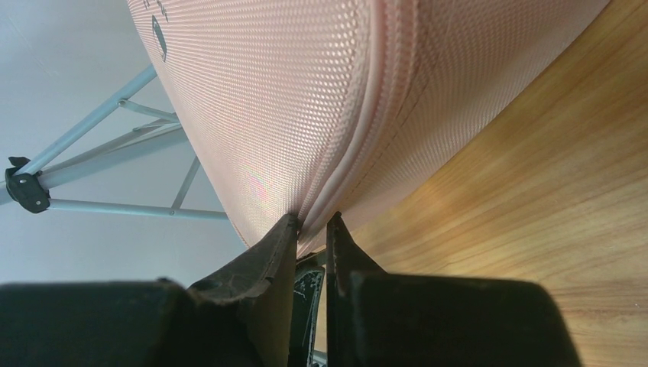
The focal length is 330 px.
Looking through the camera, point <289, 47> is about 10 centimetres away.
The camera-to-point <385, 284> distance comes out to 3 centimetres.
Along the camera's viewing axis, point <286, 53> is 10 centimetres out.
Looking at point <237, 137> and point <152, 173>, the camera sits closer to point <237, 137>.
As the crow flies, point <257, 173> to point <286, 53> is 7 centimetres.
